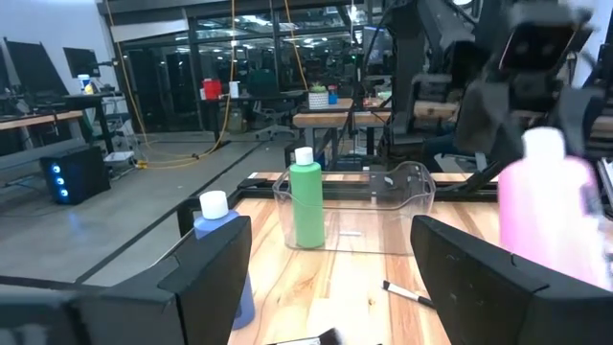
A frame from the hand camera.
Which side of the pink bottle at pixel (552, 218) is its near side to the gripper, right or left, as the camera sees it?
Left
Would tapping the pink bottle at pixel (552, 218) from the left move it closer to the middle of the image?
No
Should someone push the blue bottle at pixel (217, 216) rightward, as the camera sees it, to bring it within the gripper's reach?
Yes
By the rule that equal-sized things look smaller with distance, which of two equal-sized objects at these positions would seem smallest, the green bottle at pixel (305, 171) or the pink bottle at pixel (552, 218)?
The green bottle
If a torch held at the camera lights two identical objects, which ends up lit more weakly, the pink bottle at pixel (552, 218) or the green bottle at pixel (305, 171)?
The green bottle
